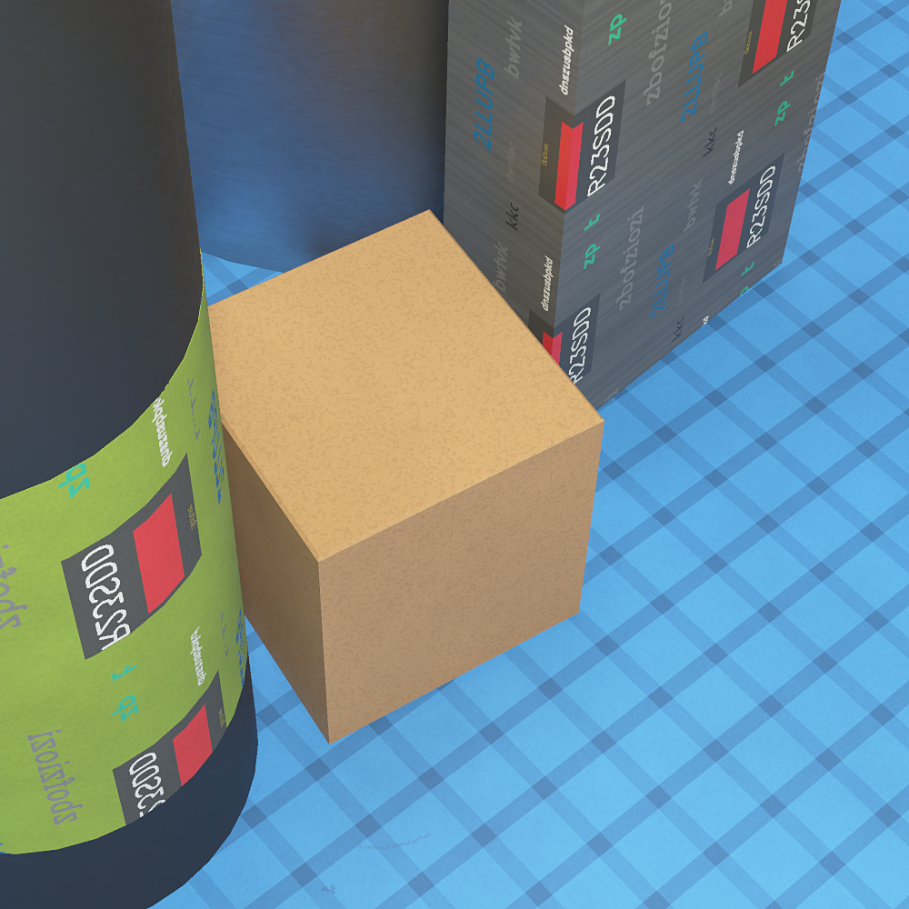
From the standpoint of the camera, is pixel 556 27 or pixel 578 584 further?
pixel 578 584

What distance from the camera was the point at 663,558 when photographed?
1.583 ft

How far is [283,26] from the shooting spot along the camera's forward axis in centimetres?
46.2

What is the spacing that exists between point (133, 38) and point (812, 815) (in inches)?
10.06

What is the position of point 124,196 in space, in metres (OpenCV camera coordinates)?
(-0.045, -0.035, 0.276)

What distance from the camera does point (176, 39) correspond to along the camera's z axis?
47.5 centimetres

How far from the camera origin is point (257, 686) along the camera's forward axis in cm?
45.9

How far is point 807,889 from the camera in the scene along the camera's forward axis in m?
0.433

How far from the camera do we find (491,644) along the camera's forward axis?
0.459 meters

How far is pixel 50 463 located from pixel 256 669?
17.0cm

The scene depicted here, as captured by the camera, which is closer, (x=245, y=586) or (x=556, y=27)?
(x=556, y=27)

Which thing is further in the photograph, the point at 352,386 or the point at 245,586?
the point at 245,586

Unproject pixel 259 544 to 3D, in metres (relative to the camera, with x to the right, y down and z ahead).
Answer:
(-0.041, 0.019, 0.426)

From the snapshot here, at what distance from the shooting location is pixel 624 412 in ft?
1.669

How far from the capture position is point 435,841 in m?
0.437

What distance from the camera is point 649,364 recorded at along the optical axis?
515 mm

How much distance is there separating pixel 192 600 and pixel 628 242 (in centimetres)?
15.3

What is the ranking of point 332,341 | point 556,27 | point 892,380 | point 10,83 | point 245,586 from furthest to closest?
1. point 892,380
2. point 245,586
3. point 332,341
4. point 556,27
5. point 10,83

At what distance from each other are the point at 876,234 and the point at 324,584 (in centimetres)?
22.2

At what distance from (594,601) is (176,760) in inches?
4.86

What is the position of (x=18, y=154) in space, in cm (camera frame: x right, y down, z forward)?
(-5.5, -3.8, 25.2)

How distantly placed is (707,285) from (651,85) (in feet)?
0.319

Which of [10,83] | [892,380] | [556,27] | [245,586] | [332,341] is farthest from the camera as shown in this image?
[892,380]
